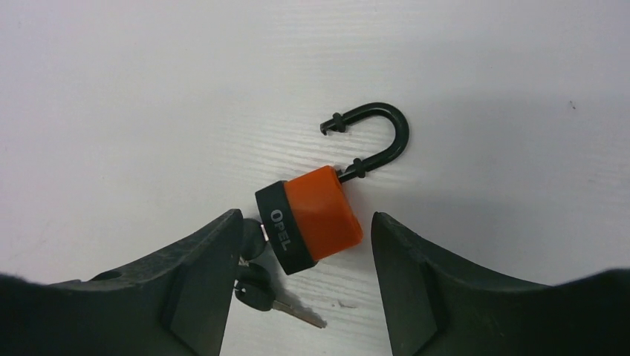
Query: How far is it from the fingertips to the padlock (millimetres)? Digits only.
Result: 9
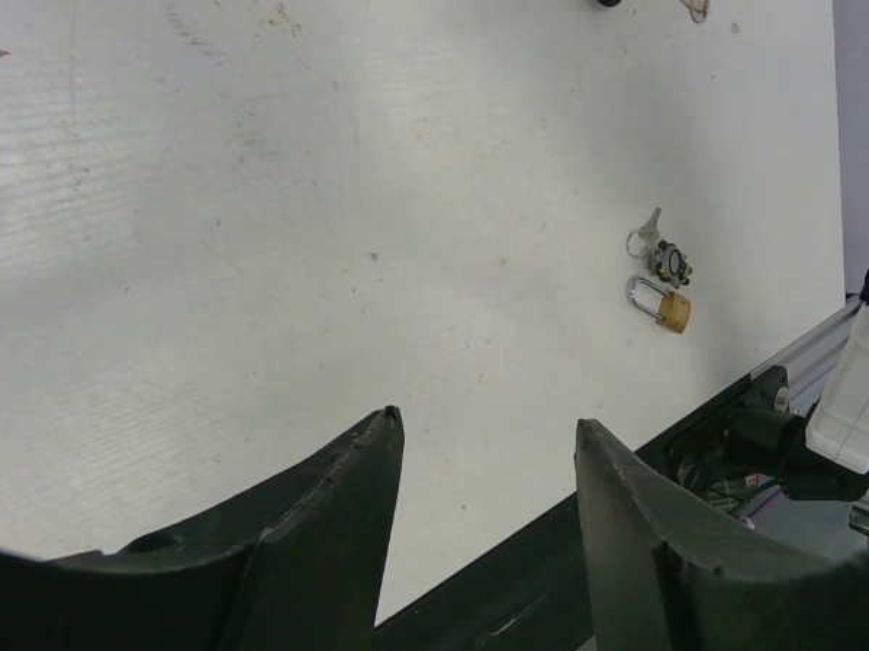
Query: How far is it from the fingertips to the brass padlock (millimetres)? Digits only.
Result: 404
